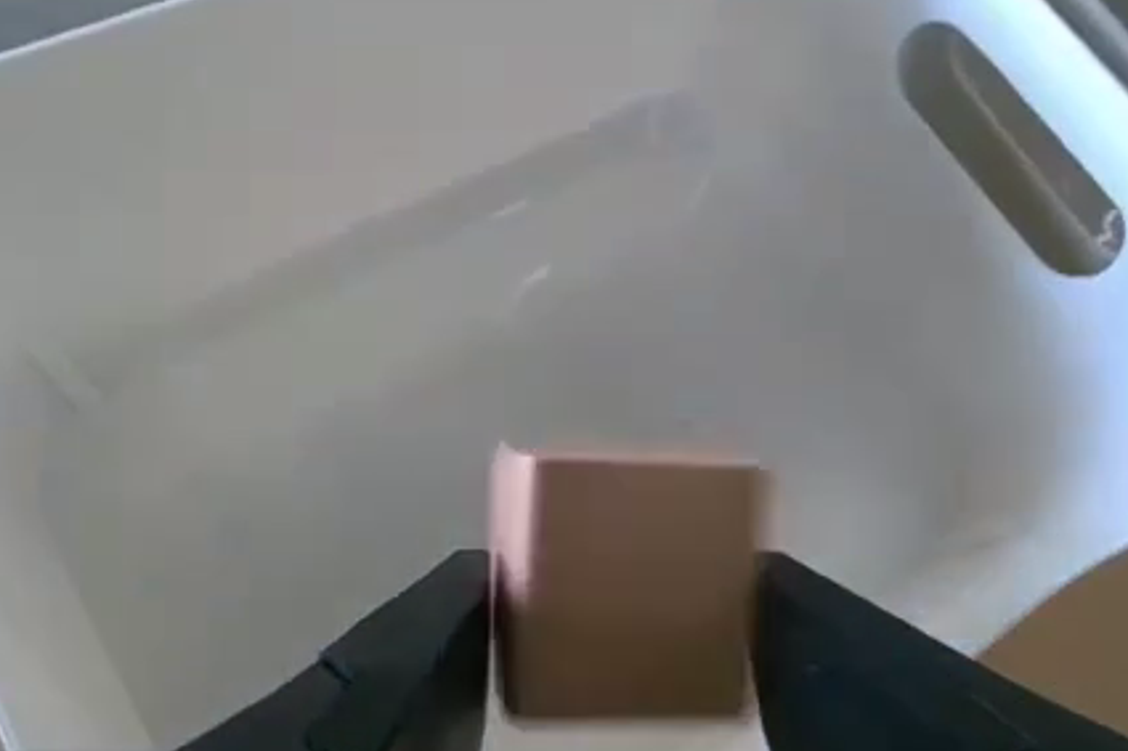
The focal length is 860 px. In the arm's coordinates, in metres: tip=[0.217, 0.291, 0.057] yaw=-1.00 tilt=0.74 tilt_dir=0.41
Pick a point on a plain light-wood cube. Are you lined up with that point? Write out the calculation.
Plain light-wood cube: at (625, 611)
Where the gripper would land if lowered straight down: (632, 595)
Error right in the picture ≈ -0.005 m
Error up in the picture ≈ -0.005 m
Picture right, in the arm's axes = (cos(yaw), sin(yaw)) = (cos(-1.00), sin(-1.00)) = (0.540, -0.841)
Picture up, in the arm's axes = (-sin(yaw), cos(yaw)) = (0.841, 0.540)
Move = error right × picture right + error up × picture up = -0.005 × (0.540, -0.841) + (-0.005) × (0.841, 0.540) = (-0.007, 0.002) m
Goal = tip + move = (0.217, 0.291) + (-0.007, 0.002) = (0.210, 0.293) m
Length of the move = √((-0.007)² + 0.002²) = 0.007 m
Lined up (within 0.02 m)? 0.007 < 0.02, so yes
